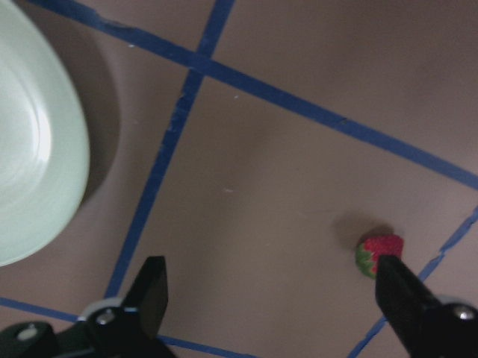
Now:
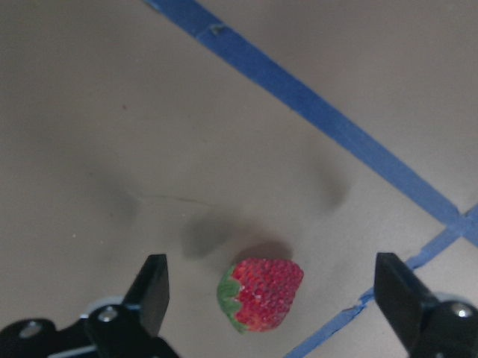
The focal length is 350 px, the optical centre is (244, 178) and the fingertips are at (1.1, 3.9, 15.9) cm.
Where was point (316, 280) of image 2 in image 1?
[411, 243]
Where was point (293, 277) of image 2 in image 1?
[398, 243]
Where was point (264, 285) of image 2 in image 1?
[384, 250]
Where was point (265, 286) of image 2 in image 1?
[386, 250]
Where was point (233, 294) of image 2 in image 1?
[368, 258]
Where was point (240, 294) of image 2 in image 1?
[372, 257]
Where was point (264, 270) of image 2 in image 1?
[382, 242]
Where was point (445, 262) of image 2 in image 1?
out of view
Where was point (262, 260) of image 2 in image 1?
[379, 237]
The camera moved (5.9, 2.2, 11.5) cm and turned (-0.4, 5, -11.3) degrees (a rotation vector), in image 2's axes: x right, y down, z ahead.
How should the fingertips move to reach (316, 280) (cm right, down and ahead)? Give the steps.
Match in image 1: (411, 243)
Lens distortion: small
Without the rotation = (411, 243) rotated by (0.4, -5, 11.3) degrees = (360, 266)
Disparity in x = 360 - 316 = 44 px
Pixels from centre = 360 - 244 = 116 px
Depth = (focal length * move right - pixels from centre * move ahead) / disparity = (350 * 5.9 - 116 * 11.5) / 44 = (2065 - 1334) / 44 = 731 / 44 = 16.6 cm
Right of the camera = (x - centre x) * depth / focal length = (316 - 244) * 16.6 / 350 = 3.4 cm
Down from the camera = (y - centre y) * depth / focal length = (280 - 178) * 16.6 / 350 = 4.8 cm
Offset = (right, down, depth) - fingertips = (3.4, 4.8, 16.6) - (1.1, 3.9, 15.9) = (2.3, 0.9, 0.7) cm
Is that point where the fingertips would close? maybe
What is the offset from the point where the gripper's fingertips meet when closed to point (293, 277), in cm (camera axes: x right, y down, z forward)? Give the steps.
Match in image 1: (398, 243)
Lens distortion: small
Without the rotation = (398, 243) rotated by (0.4, -5, 11.3) degrees = (348, 263)
Disparity in x = 348 - 293 = 55 px
Pixels from centre = 348 - 244 = 104 px
Depth = (focal length * move right - pixels from centre * move ahead) / disparity = (350 * 5.9 - 104 * 11.5) / 55 = (2065 - 1196) / 55 = 869 / 55 = 15.8 cm
Right of the camera = (x - centre x) * depth / focal length = (293 - 244) * 15.8 / 350 = 2.2 cm
Down from the camera = (y - centre y) * depth / focal length = (277 - 178) * 15.8 / 350 = 4.5 cm
Offset = (right, down, depth) - fingertips = (2.2, 4.5, 15.8) - (1.1, 3.9, 15.9) = (1.1, 0.6, -0.1) cm
Is that point where the fingertips would close? yes
